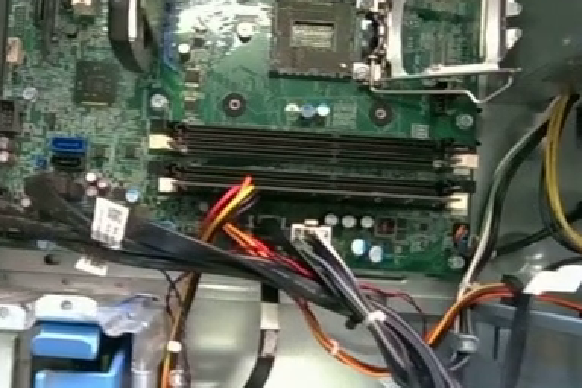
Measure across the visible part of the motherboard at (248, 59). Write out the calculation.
True size ≈ 24.0 cm
Edges: (8, 34), (486, 84)
Size in pixels = sqrt((486 - 8)^2 + (84 - 34)^2) = 481 px
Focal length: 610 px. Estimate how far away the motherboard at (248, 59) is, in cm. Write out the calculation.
Distance = focal length * true size / size in pixels = 610 * 24.0 / 481 = 30.4 cm
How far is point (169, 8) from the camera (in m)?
0.301
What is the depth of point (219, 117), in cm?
30.8
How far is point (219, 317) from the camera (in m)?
0.324
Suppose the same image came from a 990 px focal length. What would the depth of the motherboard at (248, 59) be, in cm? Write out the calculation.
Distance = focal length * true size / size in pixels = 990 * 24.0 / 481 = 49.4 cm
